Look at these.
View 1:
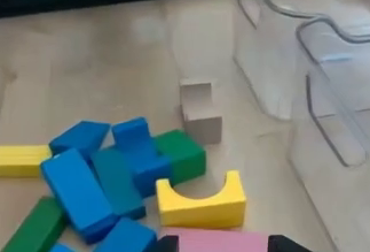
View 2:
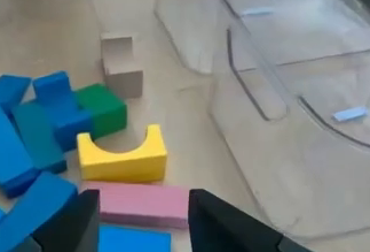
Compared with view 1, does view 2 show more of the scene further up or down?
down

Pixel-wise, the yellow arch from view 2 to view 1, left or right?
right

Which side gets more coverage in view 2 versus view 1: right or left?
right

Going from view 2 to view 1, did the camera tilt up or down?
up

